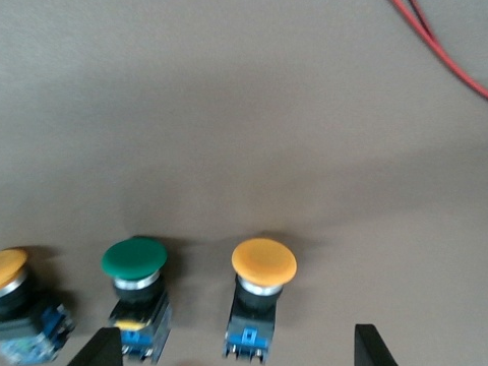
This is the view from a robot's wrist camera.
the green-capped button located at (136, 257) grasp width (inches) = 1.5
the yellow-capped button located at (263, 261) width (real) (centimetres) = 3.8
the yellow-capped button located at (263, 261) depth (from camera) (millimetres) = 230
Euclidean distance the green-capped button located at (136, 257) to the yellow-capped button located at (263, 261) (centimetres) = 7.9
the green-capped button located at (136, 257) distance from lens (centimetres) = 24.1
